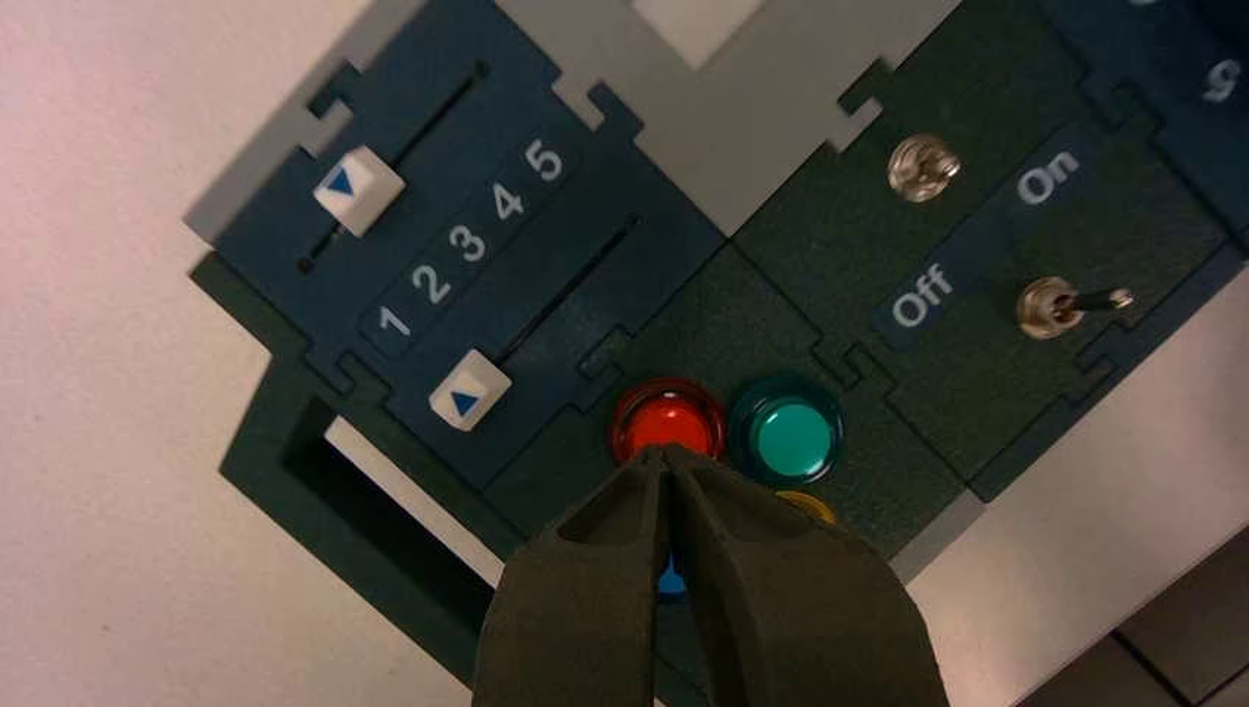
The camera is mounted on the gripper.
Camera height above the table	260mm
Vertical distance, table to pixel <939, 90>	85mm
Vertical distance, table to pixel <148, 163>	0mm
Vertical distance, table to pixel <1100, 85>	85mm
